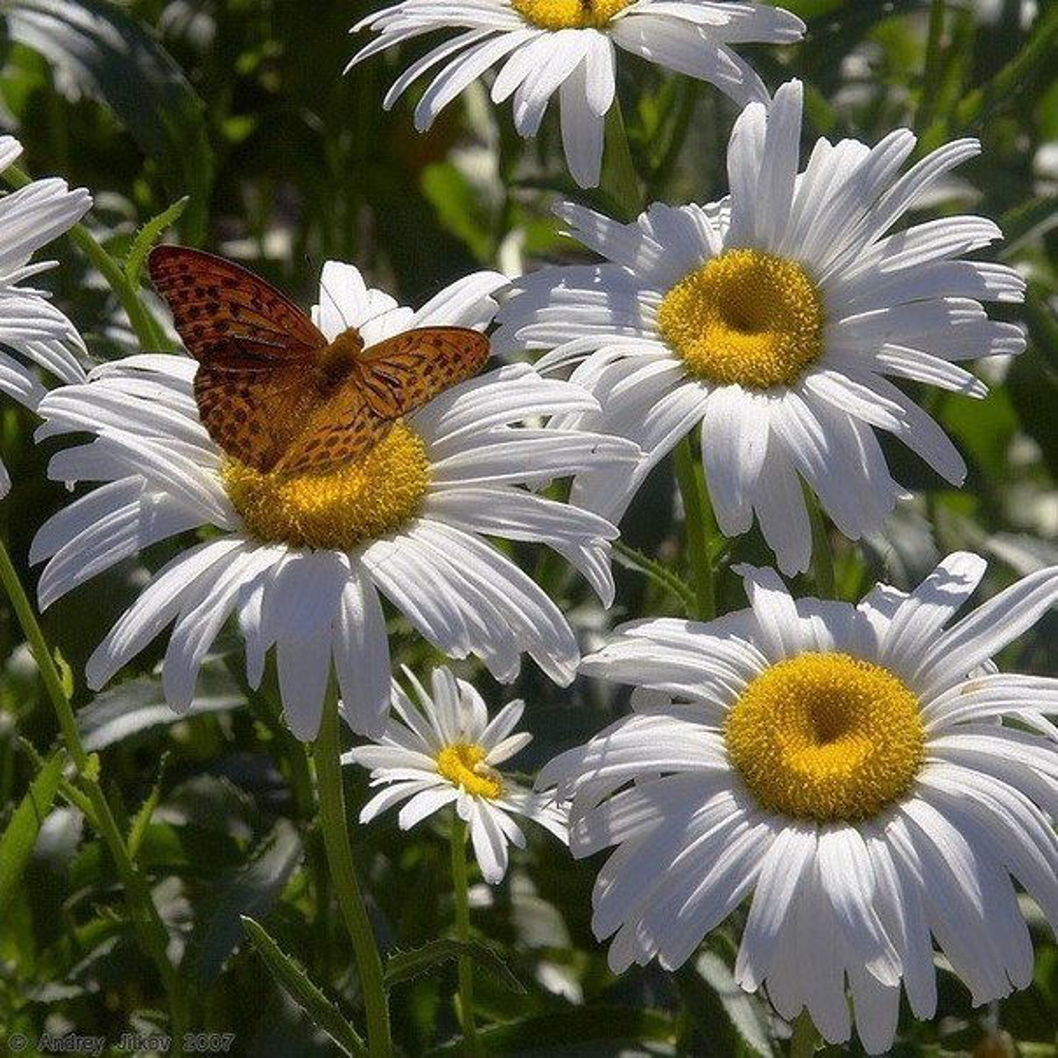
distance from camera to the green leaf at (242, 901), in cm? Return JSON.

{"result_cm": 59.5}

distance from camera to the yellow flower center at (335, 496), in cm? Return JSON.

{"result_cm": 50.7}

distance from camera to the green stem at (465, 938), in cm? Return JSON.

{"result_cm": 55.3}

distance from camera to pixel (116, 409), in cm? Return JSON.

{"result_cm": 51.0}

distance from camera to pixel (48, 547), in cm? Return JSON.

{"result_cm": 50.8}

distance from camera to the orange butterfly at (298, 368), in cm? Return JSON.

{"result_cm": 52.7}

